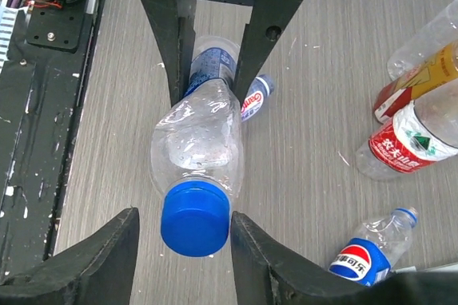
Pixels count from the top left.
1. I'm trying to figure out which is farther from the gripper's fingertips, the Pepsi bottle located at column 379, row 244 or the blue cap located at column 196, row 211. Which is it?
Pepsi bottle
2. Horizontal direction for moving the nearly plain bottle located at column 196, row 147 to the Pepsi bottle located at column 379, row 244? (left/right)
right
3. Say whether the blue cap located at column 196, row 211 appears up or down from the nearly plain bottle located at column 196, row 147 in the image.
down
